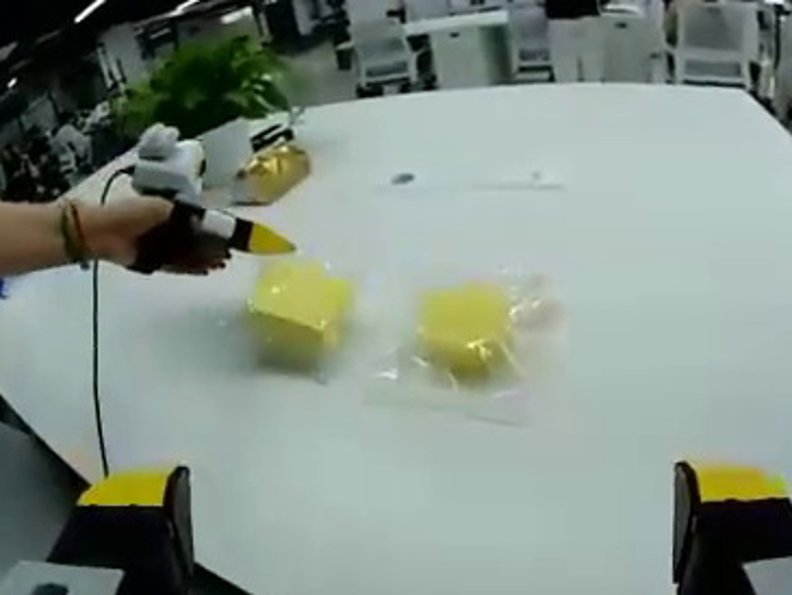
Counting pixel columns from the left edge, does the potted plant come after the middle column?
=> no
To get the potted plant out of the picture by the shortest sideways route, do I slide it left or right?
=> left
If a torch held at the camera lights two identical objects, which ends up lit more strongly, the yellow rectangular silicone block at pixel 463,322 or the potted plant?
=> the yellow rectangular silicone block
